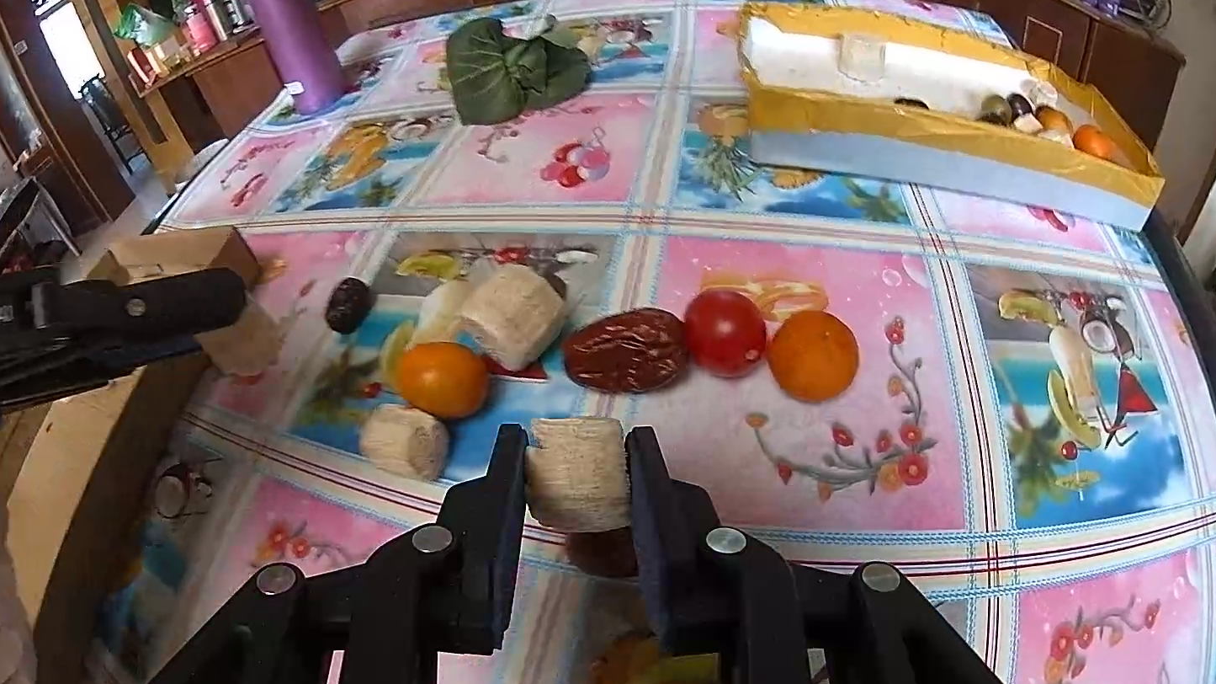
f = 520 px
Suppose a light puff of air blows the pale cylindrical chunk at 402,440 slightly toward the camera's left. Do the pale cylindrical chunk at 402,440 and the dark date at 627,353 end up closer together or further apart? Further apart
If the dark date's image x-coordinate (increasing rightward) were mistakenly reported using the pale cylindrical chunk at 402,440's, would the value be too small or too large? Too small
If fog creeps into the image from the bottom edge, which of the pale cylindrical chunk at 402,440 or the beige chunk at 515,311 is swallowed first? The pale cylindrical chunk
